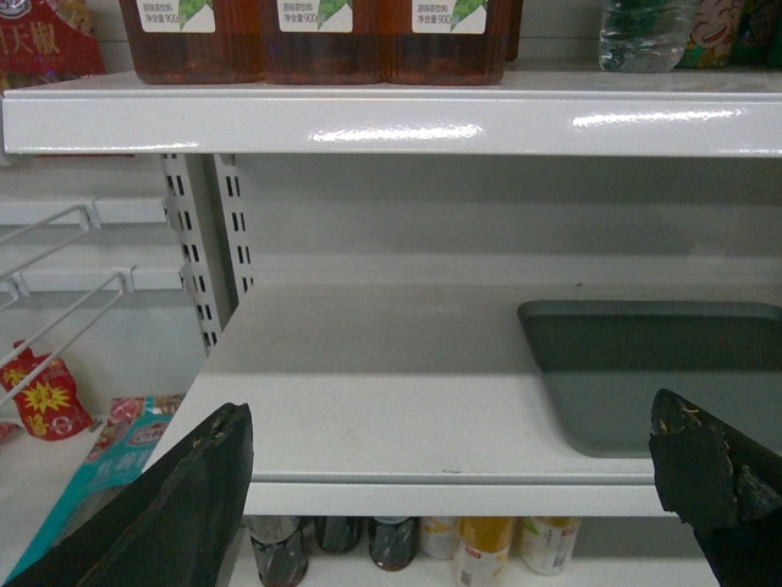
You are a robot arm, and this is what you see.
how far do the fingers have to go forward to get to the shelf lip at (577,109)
20 centimeters
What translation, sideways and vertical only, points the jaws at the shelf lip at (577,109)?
right: 9 centimeters; up: 3 centimeters
